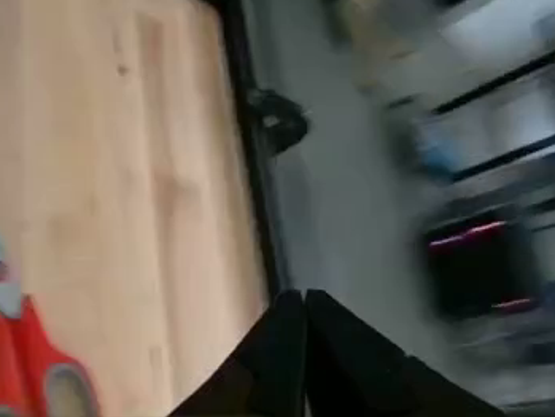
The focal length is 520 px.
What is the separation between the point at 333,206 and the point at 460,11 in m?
2.861

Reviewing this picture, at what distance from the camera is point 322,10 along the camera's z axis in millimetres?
3142

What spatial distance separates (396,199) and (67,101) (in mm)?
2857

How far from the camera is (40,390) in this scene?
9.40 inches

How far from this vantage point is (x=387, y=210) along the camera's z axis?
9.443 ft

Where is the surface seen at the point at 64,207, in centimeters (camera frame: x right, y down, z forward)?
(-12.0, 0.0, 28.6)

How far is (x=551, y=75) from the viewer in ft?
9.735

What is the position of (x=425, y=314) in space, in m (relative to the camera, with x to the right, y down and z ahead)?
(0.795, 0.572, 2.803)

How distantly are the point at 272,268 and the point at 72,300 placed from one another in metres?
0.169

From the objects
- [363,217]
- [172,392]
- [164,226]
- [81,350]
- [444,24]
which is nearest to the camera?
[81,350]

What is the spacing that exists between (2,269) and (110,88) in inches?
5.92

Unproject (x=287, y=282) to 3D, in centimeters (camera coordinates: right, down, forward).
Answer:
(0.7, 5.8, 40.1)

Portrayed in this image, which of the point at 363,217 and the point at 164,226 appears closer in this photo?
the point at 164,226

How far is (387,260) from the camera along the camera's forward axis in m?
2.670

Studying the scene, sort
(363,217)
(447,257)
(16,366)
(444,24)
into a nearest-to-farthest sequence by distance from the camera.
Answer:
(16,366), (363,217), (447,257), (444,24)

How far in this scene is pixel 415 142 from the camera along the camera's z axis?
10.858 ft

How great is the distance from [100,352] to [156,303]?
0.050 m

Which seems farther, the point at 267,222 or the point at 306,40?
the point at 306,40

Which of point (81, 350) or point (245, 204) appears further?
point (245, 204)

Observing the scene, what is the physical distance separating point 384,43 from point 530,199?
1498 mm

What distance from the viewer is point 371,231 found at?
2.649m

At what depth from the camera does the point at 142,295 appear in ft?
1.011

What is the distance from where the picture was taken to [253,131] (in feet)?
1.437
